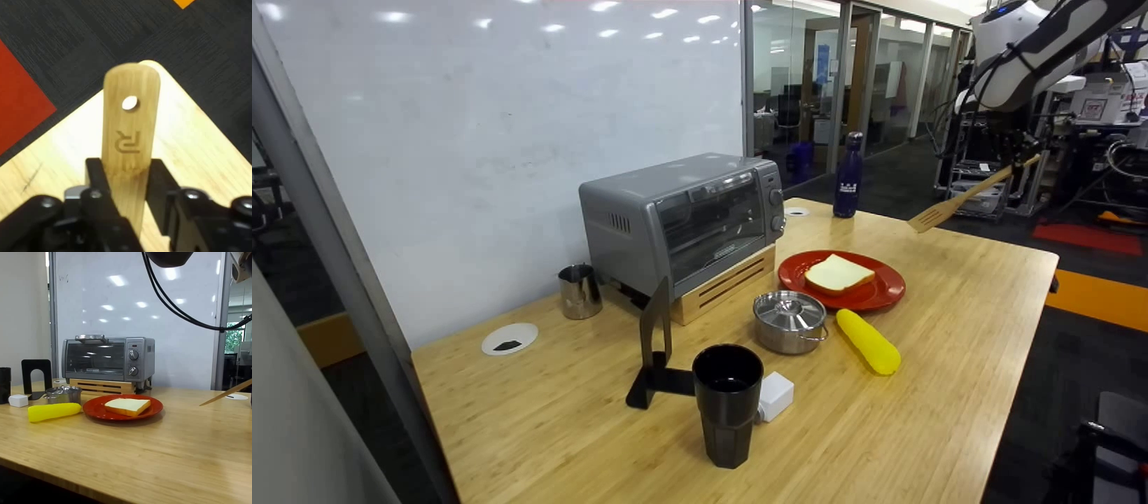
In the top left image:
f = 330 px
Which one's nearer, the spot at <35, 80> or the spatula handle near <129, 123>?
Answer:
The spatula handle near <129, 123>.
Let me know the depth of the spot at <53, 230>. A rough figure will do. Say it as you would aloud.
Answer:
Eleven centimetres.
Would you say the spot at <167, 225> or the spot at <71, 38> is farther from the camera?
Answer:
The spot at <71, 38>.
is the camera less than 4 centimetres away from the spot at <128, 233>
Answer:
No.
